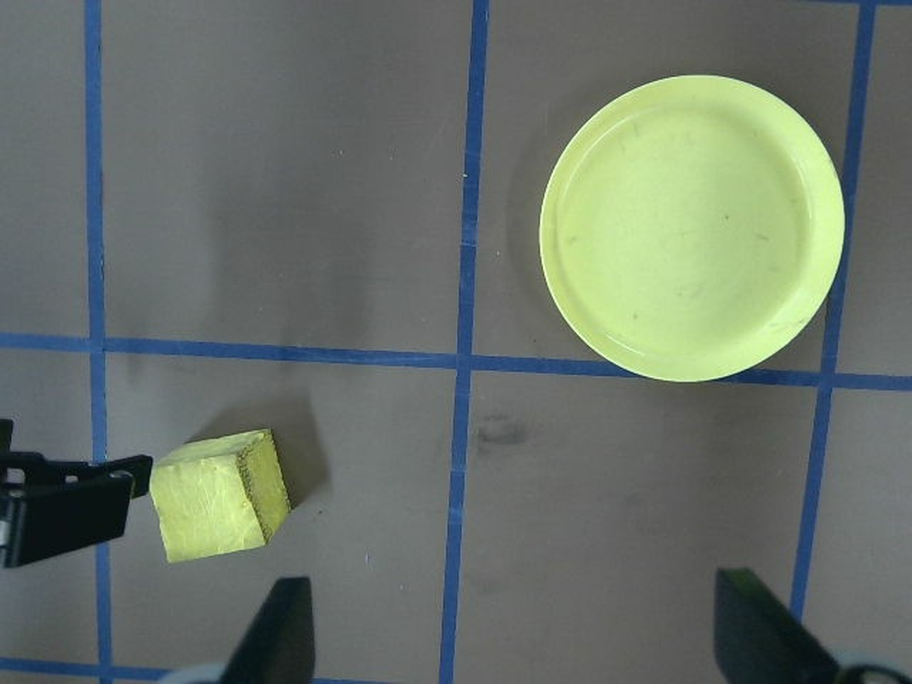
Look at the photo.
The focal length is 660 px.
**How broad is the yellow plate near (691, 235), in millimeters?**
Probably around 185 millimeters.

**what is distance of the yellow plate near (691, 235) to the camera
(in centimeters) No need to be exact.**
Approximately 42 centimeters.

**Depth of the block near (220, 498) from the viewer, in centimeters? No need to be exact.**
Approximately 39 centimeters.

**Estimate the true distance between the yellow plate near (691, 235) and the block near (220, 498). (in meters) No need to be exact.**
Looks like 0.33 meters.

